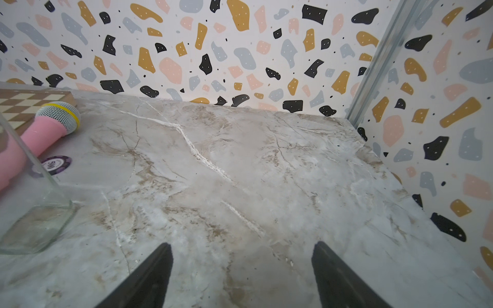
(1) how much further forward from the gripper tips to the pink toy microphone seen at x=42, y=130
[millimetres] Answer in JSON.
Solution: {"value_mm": 177}
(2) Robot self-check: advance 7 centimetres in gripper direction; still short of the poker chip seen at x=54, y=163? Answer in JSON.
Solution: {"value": true}
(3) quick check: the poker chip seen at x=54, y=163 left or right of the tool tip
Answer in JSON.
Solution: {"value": "left"}
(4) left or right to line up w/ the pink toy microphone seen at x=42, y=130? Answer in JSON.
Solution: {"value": "left"}
